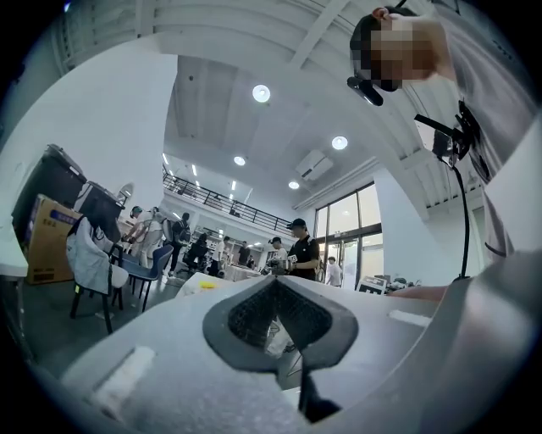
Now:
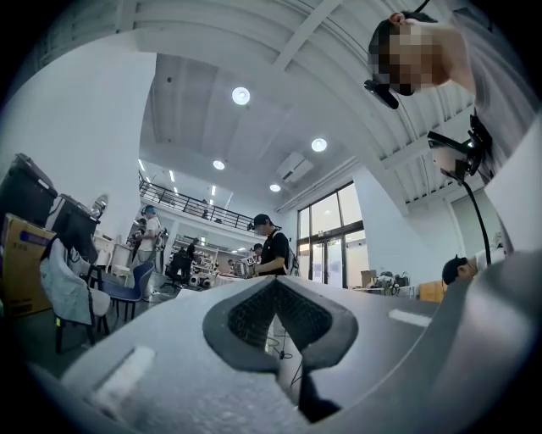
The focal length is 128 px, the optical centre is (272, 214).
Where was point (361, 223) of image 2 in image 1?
[379, 226]
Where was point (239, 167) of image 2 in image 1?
[259, 163]
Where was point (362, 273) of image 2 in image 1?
[376, 277]
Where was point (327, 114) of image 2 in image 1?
[344, 112]
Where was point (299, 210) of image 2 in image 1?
[317, 209]
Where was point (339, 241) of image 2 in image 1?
[355, 243]
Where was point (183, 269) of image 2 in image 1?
[200, 258]
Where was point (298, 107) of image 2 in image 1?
[315, 104]
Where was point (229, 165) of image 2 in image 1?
[250, 161]
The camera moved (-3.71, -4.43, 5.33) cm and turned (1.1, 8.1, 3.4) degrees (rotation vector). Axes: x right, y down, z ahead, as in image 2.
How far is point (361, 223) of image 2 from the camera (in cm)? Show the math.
Match in image 1: (379, 226)
Lens distortion: too large to triangulate
Depth by eye: about 381.1 cm
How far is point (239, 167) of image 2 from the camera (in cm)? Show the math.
Match in image 1: (259, 163)
Lens distortion: small
With the camera's turn undone = (259, 163) rotated by (-1.1, -8.1, -3.4) degrees = (237, 166)
Disparity in x = 237 - 239 = -2 px, too small to triangulate
Depth by eye: about 611.8 cm
